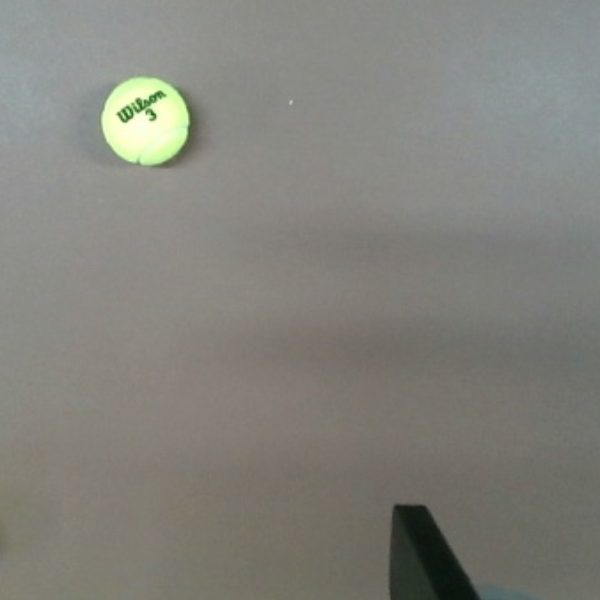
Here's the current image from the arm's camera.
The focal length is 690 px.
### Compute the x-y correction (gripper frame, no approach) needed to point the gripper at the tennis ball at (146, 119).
left 5.6 centimetres, up 15.4 centimetres

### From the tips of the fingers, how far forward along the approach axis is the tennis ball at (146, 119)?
37.2 centimetres

